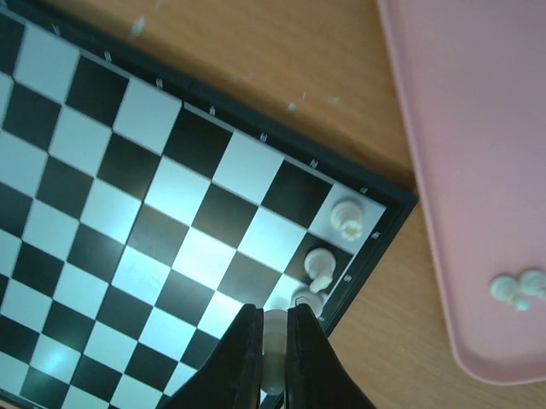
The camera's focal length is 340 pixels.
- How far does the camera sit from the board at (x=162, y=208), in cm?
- ~20.1 centimeters
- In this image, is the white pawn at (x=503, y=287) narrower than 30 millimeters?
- Yes
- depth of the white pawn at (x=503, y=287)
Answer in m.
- ~0.204 meters
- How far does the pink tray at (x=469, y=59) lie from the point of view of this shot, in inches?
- ~7.0 inches
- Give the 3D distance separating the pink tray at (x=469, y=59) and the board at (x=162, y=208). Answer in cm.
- ~19.2 centimeters
